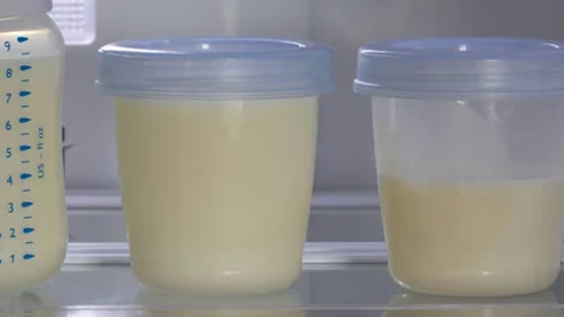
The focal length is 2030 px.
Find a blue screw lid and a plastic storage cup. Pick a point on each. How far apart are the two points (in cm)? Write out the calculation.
Blue screw lid: at (474, 68), depth ≈ 71.5 cm
Plastic storage cup: at (474, 157), depth ≈ 71.4 cm
Offset in the image plane ≈ 3.1 cm
Depth offset = 71.5 - 71.4 = 0.1 cm
Total distance = sqrt(offset in the image plane^2 + depth offset^2) = sqrt(3.1^2 + 0.1^2) = 3.1 cm
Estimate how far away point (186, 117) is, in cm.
71.0
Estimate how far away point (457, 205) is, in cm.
71.5
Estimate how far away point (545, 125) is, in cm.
72.0
